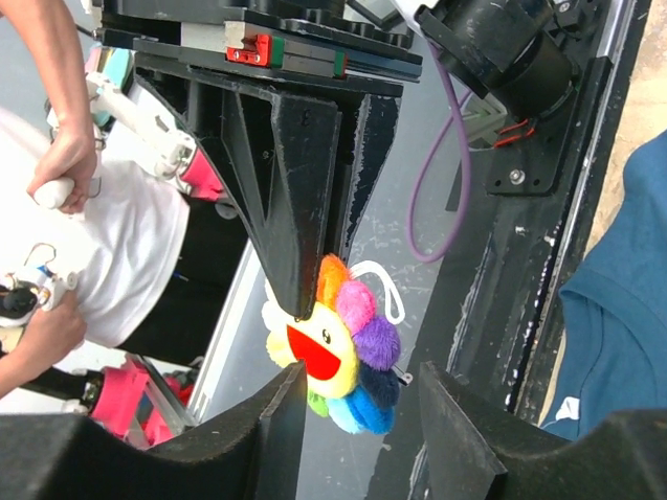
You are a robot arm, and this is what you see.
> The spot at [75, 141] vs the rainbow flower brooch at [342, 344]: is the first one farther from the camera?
yes
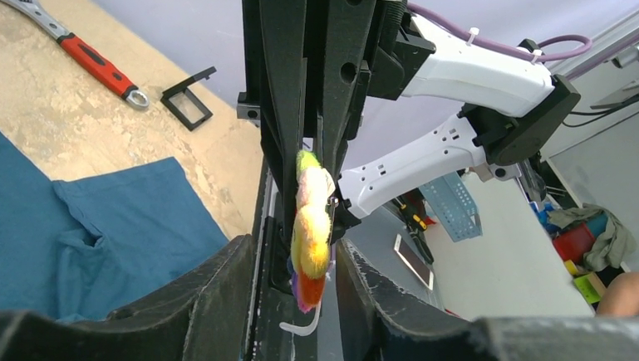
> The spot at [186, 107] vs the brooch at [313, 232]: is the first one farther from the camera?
yes
